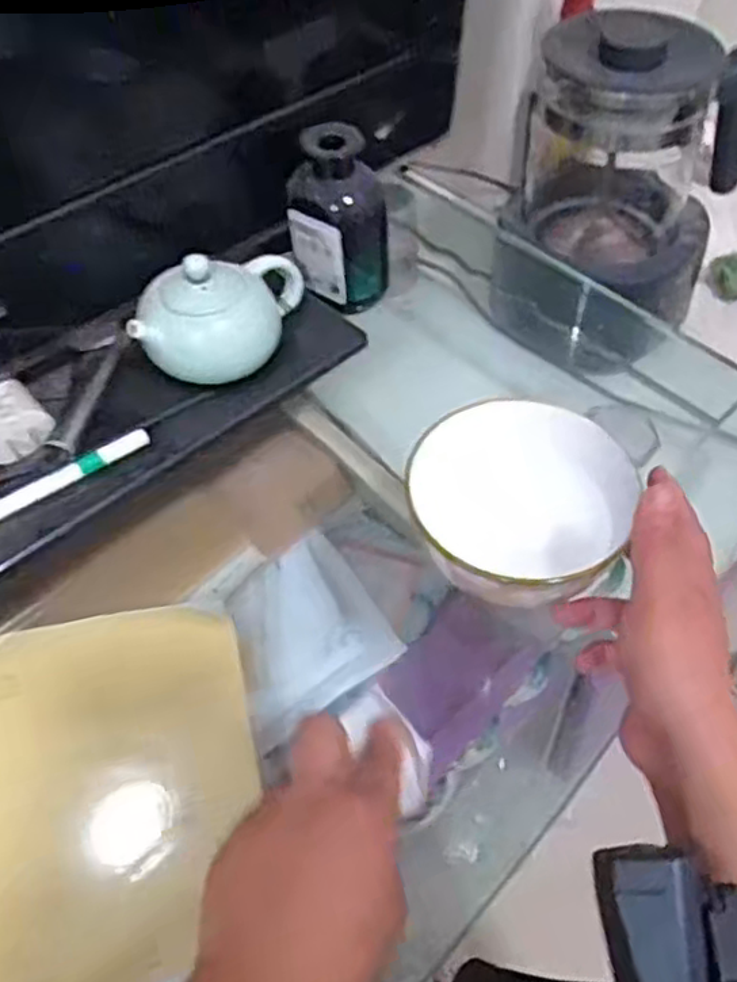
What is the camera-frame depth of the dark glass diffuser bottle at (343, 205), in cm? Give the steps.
Edge pixels: (328, 121), (347, 312)
Actual span parallel to the image plane: about 12.6 cm
Apparent span = sqrt((347 - 328)^2 + (312 - 121)^2) = 192 px
Focal length: about 820 px
Depth = focal length * actual span / apparent span = 820 * 12.6 / 192 = 53.8 cm
